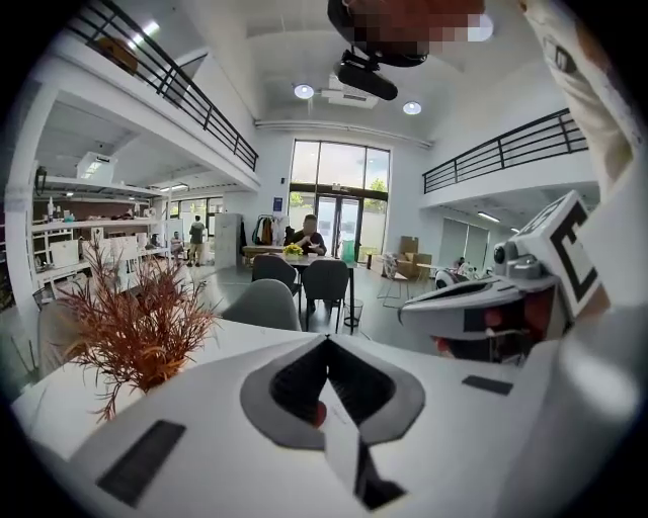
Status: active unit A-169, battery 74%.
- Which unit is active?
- The active unit is A-169.
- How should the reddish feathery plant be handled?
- Hold it gently near the base so the thin, delicate-looking fronds don't snap.
- Where along the depth axis is point column 349, row 261, counting from the camera? (Unit: cm) No need to be exact.
- The photo places point column 349, row 261 at a depth of 181 cm.
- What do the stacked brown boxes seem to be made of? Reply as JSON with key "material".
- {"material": "cardboard"}
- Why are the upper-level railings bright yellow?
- They're black, not yellow.
- How far back from the lens is the white table at column 238, row 339? (Unit: cm) No need to be exact.
- The distance from the camera to the white table at column 238, row 339 is 36 cm.
